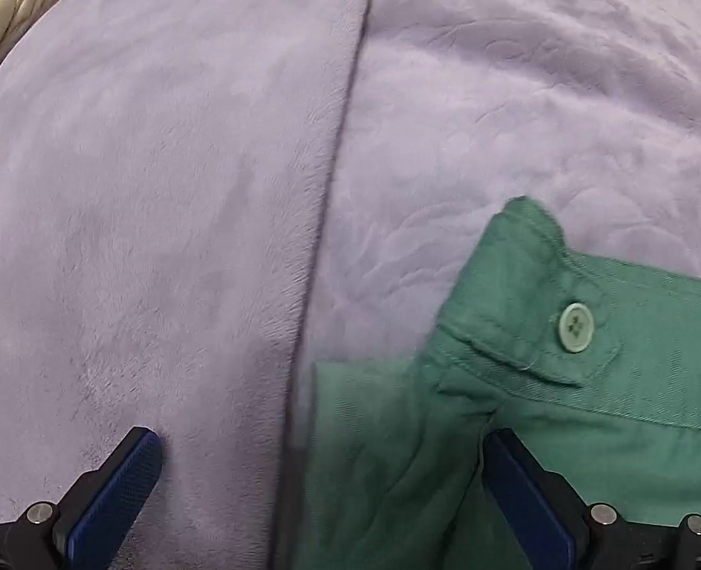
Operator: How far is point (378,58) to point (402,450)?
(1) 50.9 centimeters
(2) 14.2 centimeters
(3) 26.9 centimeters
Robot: (2) 14.2 centimeters
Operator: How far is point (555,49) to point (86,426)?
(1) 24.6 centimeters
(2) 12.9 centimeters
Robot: (1) 24.6 centimeters
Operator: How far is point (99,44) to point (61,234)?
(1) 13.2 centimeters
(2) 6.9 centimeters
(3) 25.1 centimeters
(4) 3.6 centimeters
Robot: (1) 13.2 centimeters
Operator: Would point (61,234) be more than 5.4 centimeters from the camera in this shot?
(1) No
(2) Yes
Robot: (2) Yes
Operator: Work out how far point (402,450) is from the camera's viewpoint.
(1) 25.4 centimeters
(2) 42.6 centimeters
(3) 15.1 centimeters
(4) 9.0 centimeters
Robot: (4) 9.0 centimeters
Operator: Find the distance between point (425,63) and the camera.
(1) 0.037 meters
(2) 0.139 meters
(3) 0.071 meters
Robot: (2) 0.139 meters
